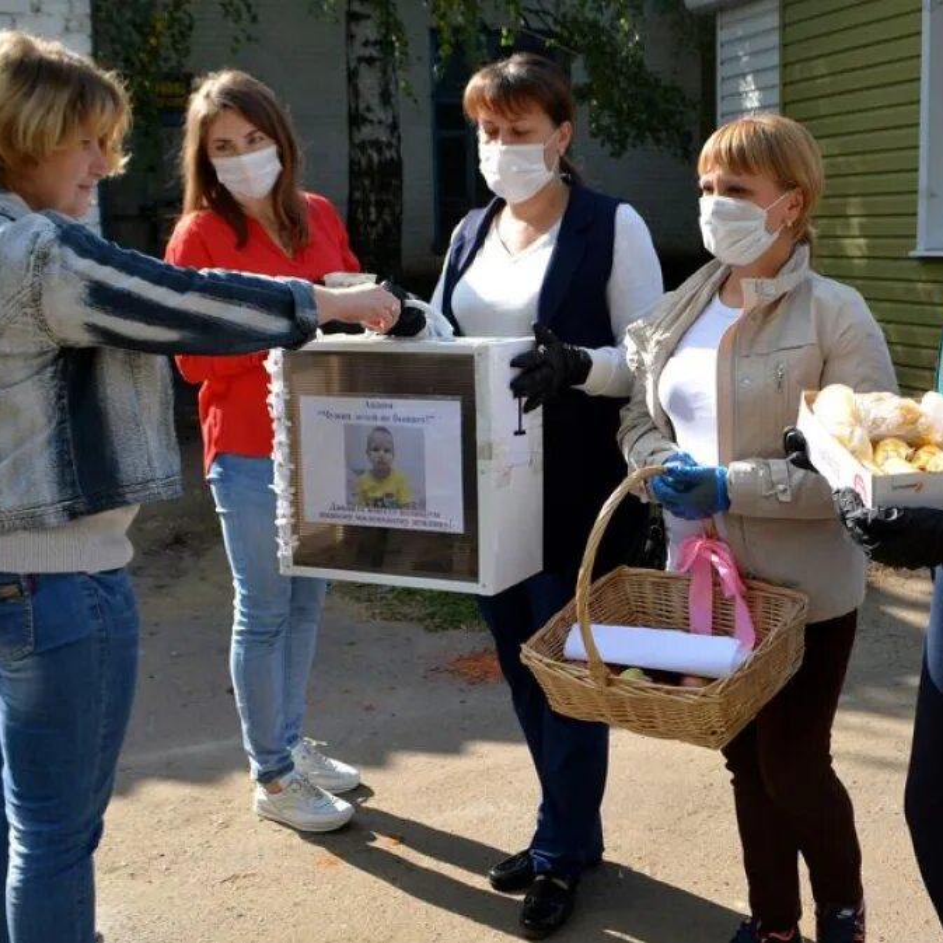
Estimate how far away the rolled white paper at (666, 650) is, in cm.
256.8
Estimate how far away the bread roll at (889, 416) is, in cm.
217.2
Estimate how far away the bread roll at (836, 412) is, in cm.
225.2
